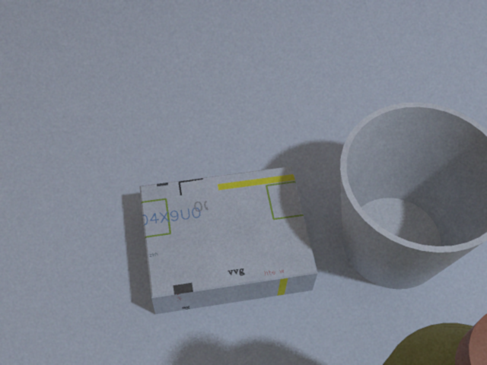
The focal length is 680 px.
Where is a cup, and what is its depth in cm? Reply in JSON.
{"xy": [412, 192], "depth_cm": 39.9}
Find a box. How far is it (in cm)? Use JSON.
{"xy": [226, 239], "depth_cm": 36.6}
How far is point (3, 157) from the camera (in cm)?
41.9
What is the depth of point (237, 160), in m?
0.422
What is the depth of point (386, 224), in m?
0.398
